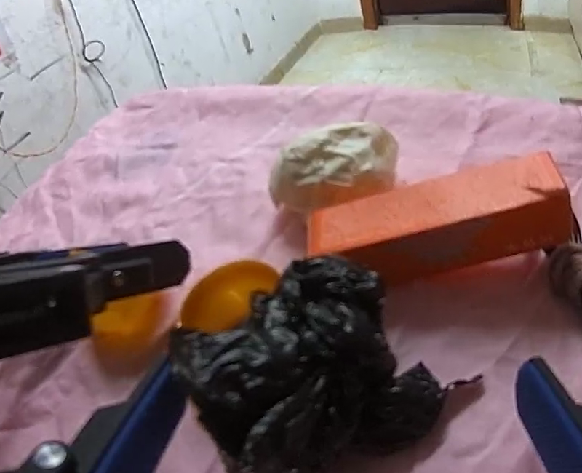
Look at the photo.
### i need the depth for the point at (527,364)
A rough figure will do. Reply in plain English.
The point at (527,364) has a depth from the camera of 96 millimeters.

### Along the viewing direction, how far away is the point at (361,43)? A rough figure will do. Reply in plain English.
The distance between the lens and the point at (361,43) is 2170 millimeters.

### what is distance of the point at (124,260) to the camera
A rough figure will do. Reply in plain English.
In this image, the depth of the point at (124,260) is roughly 146 millimeters.

